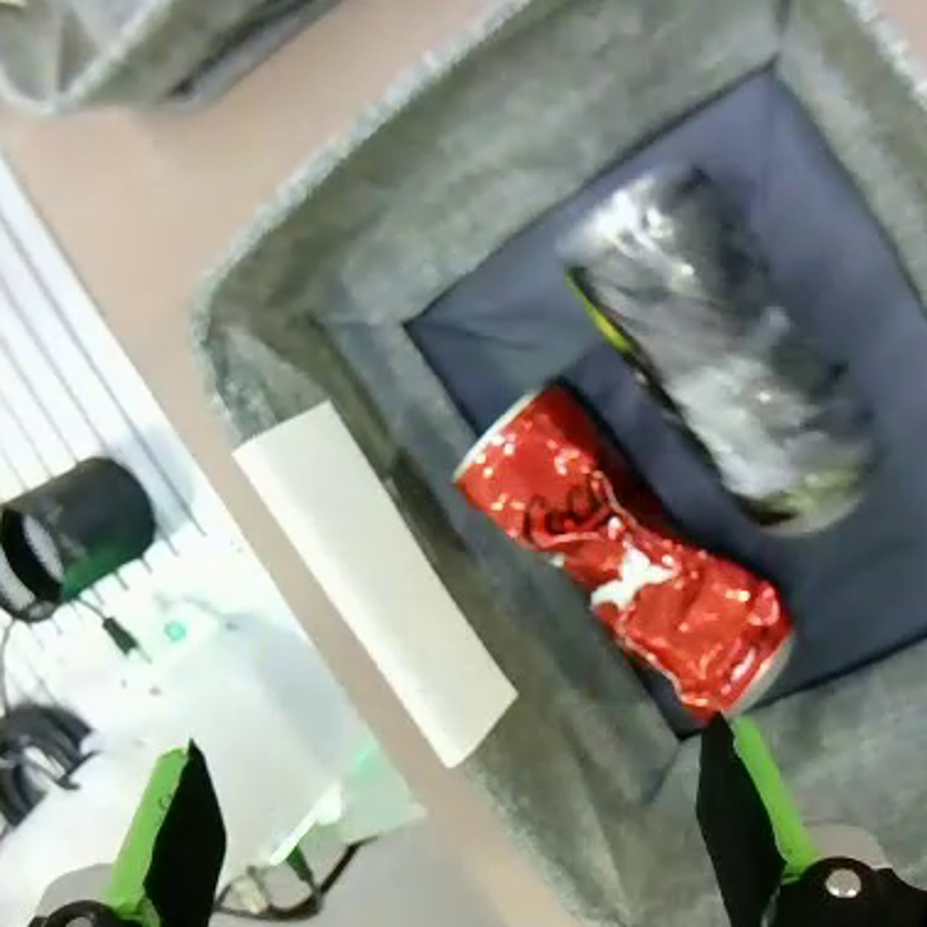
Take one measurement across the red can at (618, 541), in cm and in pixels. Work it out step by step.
Physical size ≈ 12.9 cm
Edge pixels: (496, 425), (768, 684)
Size in the image = √((768 − 496)² + (684 − 425)²) = 376 px
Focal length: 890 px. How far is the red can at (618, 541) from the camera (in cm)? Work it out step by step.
Distance = focal length × physical size ÷ size in the image = 890 × 12.9 ÷ 376 = 30.5 cm
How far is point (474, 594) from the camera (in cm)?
33.9
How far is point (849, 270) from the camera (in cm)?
26.0
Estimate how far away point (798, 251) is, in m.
0.26
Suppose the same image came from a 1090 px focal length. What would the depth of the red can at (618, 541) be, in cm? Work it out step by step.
Distance = focal length × physical size ÷ size in the image = 1090 × 12.9 ÷ 376 = 37.4 cm
